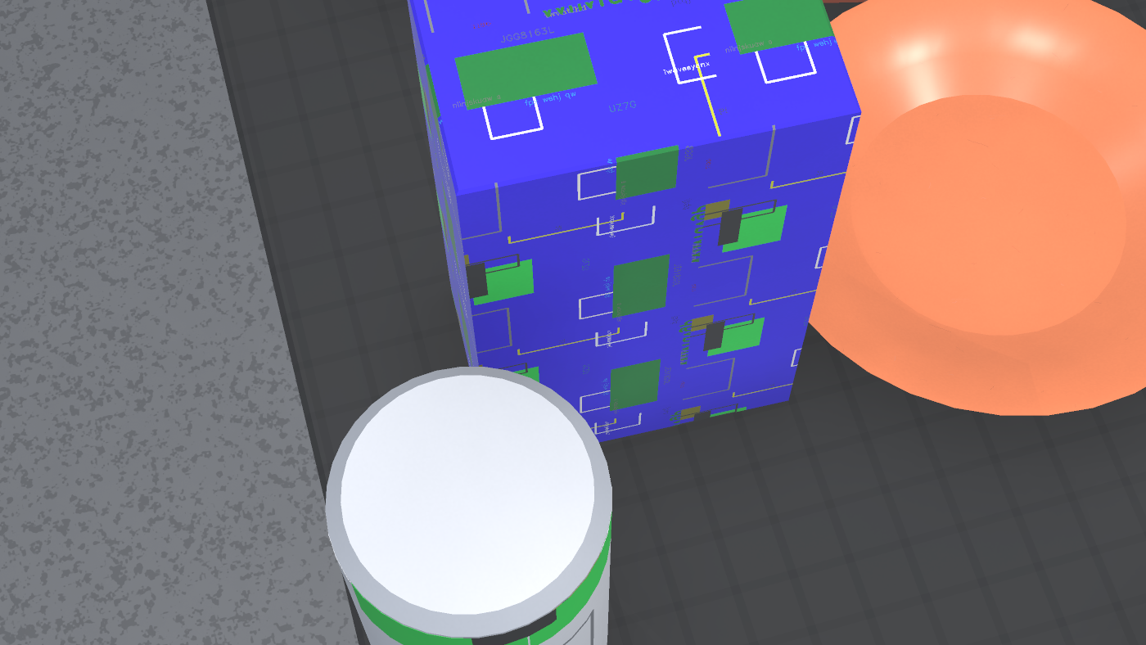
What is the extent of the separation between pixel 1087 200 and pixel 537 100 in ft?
0.80

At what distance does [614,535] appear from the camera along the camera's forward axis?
1.784 feet

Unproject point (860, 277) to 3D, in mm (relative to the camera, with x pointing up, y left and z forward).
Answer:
(14, -89, 572)

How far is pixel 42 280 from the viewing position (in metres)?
1.27

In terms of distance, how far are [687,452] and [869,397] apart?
5.9 cm

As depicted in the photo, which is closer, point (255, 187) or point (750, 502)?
point (750, 502)

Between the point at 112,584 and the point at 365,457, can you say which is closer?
the point at 365,457

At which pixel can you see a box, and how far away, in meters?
(636, 193), 0.421 meters

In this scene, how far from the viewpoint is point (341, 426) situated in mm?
559

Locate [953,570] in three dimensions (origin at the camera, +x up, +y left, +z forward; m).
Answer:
(-0.073, -0.111, 0.538)

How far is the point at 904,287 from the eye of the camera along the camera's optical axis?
0.57 meters

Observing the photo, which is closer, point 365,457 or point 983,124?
point 365,457

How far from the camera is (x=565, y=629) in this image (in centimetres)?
43.5

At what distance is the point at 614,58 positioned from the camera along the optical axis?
0.42 m

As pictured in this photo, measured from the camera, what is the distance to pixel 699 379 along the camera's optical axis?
0.53 meters

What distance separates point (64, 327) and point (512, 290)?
0.87m

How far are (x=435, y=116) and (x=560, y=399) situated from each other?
2.84 inches

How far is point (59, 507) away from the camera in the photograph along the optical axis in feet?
3.94
